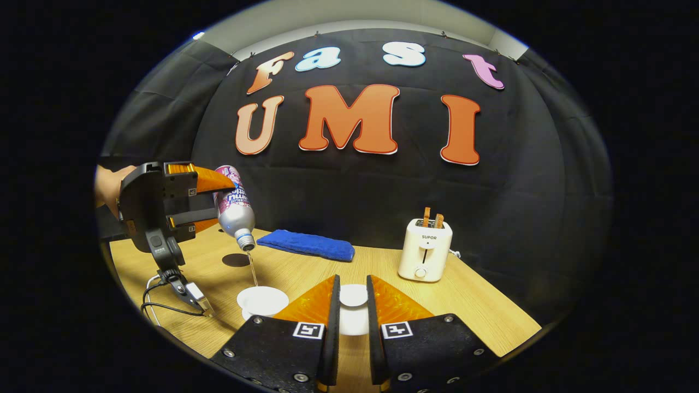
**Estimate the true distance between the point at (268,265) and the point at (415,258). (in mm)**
About 432 mm apart.

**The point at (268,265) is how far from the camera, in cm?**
It's about 47.2 cm away.

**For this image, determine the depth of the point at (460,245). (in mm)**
The point at (460,245) sits about 563 mm away.

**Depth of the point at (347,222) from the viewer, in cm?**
It's about 69.9 cm away.

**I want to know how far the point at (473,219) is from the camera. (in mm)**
Around 528 mm.

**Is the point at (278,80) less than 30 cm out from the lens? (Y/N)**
N

